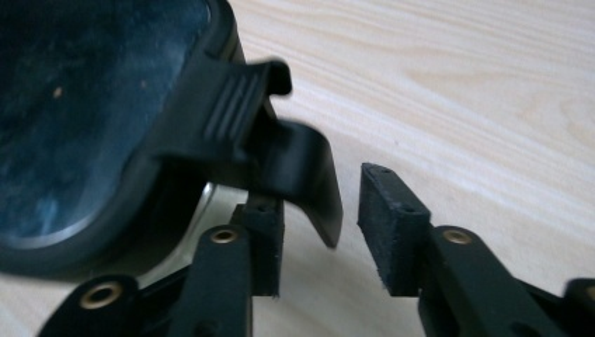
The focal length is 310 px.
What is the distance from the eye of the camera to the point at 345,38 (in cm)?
18.7

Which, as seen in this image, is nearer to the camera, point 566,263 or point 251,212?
point 251,212

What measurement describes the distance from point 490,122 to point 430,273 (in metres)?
0.12

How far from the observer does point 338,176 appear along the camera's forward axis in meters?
0.14

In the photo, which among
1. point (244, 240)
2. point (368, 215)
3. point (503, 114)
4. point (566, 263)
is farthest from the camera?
point (503, 114)

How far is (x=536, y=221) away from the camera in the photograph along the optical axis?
128 millimetres

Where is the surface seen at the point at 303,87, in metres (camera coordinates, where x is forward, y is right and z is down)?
(0.172, 0.004, -0.045)

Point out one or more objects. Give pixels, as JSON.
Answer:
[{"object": "lid", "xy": [91, 120]}, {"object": "hinged latch", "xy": [281, 150]}]

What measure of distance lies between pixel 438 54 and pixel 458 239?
14.1 cm

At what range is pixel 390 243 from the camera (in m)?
0.07

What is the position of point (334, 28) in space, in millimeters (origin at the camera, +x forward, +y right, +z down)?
(192, 24, -88)

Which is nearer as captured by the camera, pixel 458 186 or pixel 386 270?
pixel 386 270

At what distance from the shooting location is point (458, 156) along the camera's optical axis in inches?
5.69

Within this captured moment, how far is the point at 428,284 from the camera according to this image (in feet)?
0.23

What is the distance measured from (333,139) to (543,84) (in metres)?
0.12

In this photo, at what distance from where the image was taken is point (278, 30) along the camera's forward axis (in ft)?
0.64

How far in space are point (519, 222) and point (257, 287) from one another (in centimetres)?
11.7

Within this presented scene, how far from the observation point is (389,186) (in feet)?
0.28
